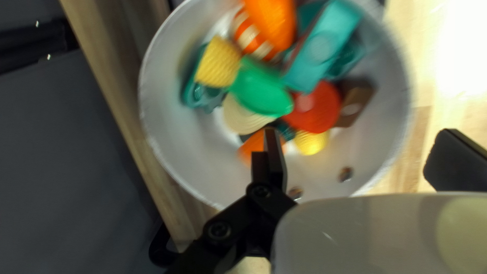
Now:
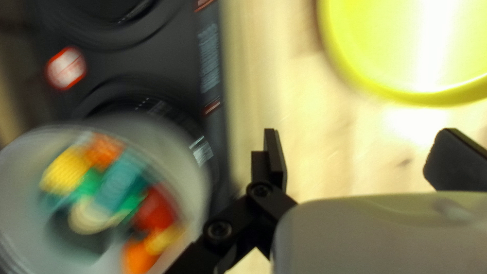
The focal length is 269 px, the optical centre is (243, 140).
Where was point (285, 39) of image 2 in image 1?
out of view
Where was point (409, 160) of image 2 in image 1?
out of view
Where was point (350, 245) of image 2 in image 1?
on the gripper
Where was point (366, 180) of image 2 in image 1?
out of view
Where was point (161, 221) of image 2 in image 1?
[315, 124]
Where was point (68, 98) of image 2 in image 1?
out of view
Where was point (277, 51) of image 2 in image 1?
out of view
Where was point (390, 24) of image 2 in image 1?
out of view
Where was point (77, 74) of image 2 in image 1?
out of view
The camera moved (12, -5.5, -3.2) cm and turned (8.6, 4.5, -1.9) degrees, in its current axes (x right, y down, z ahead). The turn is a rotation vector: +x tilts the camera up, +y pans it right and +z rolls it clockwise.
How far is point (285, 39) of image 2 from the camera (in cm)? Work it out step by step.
In image 1: out of view, so can't triangulate
Estimated depth ≈ 30.0 cm
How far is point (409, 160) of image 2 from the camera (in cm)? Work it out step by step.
In image 1: out of view, so can't triangulate
Estimated depth ≈ 33.3 cm
